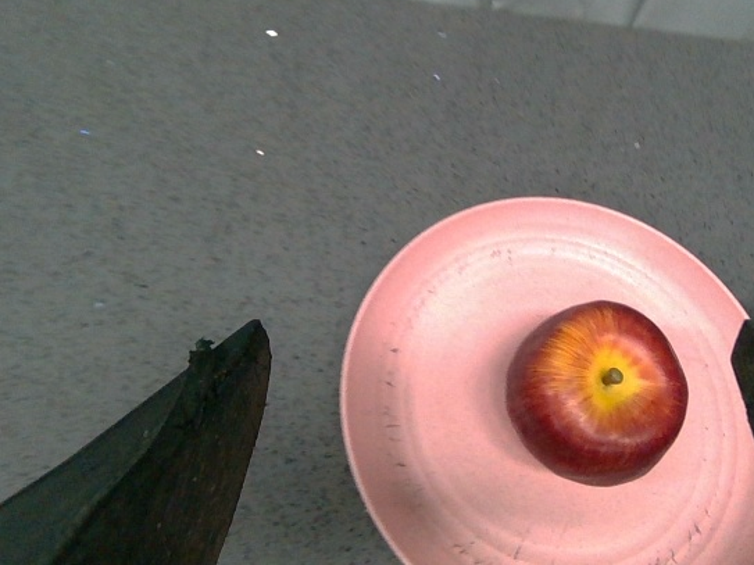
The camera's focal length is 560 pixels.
Is the strip of image to the left of the apple narrower than the strip to its right?
no
In a top-bottom mirrored copy of this photo, which side shows the apple, right or left?
right
